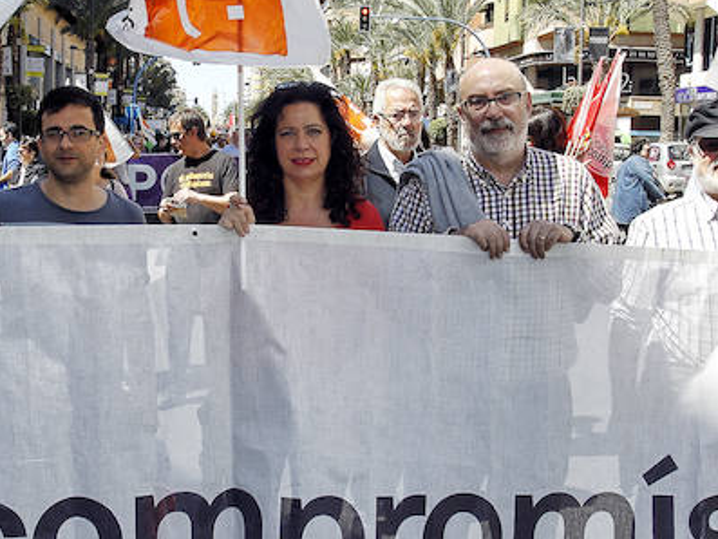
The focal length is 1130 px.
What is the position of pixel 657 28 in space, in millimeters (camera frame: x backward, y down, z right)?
(-36421, -7522, 9171)

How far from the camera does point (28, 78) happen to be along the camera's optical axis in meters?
46.2

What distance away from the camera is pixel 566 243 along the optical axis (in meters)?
3.19

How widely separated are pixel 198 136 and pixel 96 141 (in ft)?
18.5

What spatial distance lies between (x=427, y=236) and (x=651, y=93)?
5837cm

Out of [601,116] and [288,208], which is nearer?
[288,208]

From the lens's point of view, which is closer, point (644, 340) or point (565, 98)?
point (644, 340)

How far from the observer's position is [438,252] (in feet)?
10.2

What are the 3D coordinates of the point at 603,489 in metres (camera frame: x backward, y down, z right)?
(-3.16, 0.59, 0.65)

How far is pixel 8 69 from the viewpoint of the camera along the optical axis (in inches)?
1974

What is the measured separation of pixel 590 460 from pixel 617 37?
175ft

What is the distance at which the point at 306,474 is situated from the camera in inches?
117

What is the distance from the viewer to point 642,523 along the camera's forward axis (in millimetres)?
3191

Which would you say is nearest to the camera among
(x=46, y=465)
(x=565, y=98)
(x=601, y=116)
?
(x=46, y=465)

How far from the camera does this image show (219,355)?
2997mm

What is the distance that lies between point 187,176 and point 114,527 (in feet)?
18.6

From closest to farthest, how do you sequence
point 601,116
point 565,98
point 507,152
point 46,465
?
point 46,465
point 507,152
point 601,116
point 565,98

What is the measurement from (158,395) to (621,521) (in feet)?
4.28

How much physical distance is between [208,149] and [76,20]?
50.9m

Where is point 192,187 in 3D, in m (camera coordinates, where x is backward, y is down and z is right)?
(-8.31, -0.61, -1.24)

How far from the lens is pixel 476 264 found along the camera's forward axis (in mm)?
3140

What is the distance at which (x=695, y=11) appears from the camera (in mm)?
48360

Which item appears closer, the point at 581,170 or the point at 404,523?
the point at 404,523
